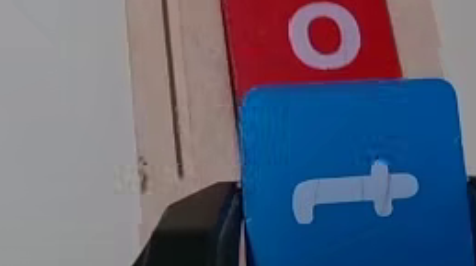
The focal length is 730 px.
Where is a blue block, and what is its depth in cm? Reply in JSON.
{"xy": [353, 167], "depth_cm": 9.8}
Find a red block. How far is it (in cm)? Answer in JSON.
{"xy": [313, 24], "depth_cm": 13.3}
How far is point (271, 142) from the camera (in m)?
0.099
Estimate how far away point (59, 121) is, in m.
0.146
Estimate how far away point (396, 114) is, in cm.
10.0
